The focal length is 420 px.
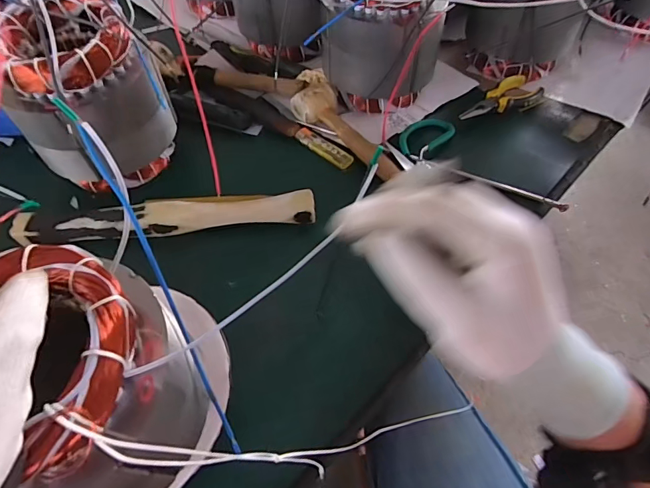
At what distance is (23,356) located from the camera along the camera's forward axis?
19.0 cm

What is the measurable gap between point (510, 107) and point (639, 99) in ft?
0.678

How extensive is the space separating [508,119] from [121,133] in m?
0.510

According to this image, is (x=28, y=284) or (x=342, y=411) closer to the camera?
(x=28, y=284)

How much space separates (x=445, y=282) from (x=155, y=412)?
181 mm

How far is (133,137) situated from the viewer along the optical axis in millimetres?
487

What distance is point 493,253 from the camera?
19.9cm

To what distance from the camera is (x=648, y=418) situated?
0.786ft

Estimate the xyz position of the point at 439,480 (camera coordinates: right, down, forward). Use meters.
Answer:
(0.139, 0.284, 0.532)

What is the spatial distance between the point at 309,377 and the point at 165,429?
0.161 m

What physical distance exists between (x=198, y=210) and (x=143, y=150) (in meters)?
0.106

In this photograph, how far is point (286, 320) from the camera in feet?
1.369

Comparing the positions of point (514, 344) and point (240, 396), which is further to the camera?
point (240, 396)

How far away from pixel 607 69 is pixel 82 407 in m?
0.801

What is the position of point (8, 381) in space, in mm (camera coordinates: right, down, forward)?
(-129, 56, 182)

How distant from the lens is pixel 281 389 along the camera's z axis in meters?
0.402

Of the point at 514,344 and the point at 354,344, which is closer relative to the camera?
the point at 514,344

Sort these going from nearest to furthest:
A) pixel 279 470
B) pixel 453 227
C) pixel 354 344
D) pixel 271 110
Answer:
pixel 453 227, pixel 279 470, pixel 354 344, pixel 271 110

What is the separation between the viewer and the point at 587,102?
63.7cm

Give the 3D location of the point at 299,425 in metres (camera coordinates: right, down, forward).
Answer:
(-0.022, 0.160, 0.390)

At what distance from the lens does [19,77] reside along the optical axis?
393 millimetres

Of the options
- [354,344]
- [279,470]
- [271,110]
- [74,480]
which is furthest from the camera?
[271,110]

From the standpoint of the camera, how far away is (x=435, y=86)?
24.54 inches
